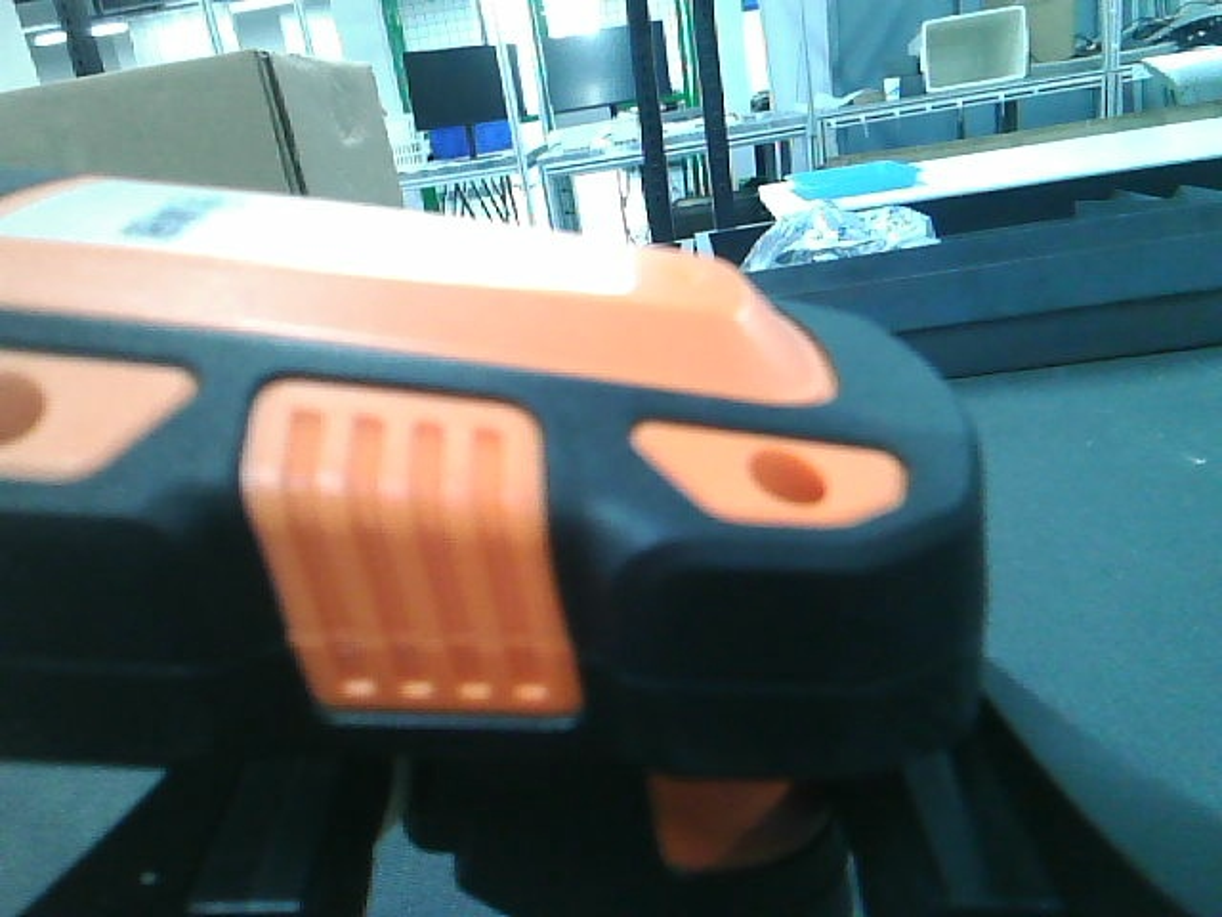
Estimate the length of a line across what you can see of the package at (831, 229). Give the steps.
Real span ≈ 25.9 cm
Edge pixels: (756, 241), (925, 215)
Apparent span = sqrt((925 - 756)^2 + (241 - 215)^2) = 171 px
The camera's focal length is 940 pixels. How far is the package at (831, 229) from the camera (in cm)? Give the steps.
Distance from the camera = focal length * real span / apparent span = 940 * 25.9 / 171 = 142.4 cm
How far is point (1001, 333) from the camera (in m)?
0.679
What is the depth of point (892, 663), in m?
0.066
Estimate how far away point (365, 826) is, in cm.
9.2
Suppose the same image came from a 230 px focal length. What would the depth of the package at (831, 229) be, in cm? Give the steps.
Distance from the camera = focal length * real span / apparent span = 230 * 25.9 / 171 = 34.8 cm
